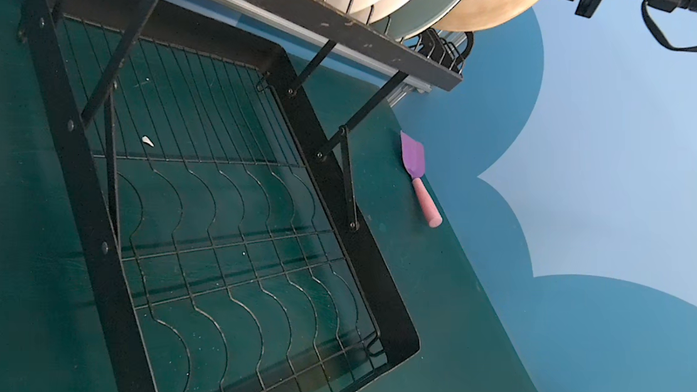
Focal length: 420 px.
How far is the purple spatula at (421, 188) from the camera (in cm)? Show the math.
True size ≈ 17.8 cm
Edges: (408, 136), (432, 227)
Apparent size = √((432 − 408)² + (227 − 136)²) = 94 px
Distance from the camera = focal length × true size ÷ apparent size = 420 × 17.8 ÷ 94 = 79.5 cm
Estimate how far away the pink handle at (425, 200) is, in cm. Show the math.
True size ≈ 8.9 cm
Edges: (416, 178), (437, 226)
Apparent size = √((437 − 416)² + (226 − 178)²) = 52 px
Distance from the camera = focal length × true size ÷ apparent size = 420 × 8.9 ÷ 52 = 71.9 cm
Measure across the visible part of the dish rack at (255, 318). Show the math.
True size ≈ 34.0 cm
Edges: (62, 170), (465, 58)
Apparent size = √((465 − 62)² + (170 − 58)²) = 418 px
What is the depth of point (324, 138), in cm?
51.2
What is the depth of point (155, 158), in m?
0.405
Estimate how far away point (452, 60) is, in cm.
38.1
